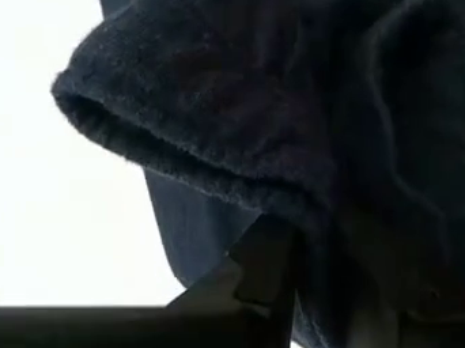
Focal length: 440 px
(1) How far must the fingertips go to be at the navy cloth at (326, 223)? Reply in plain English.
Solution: The distance from the fingertips to the navy cloth at (326, 223) is 1.6 cm.
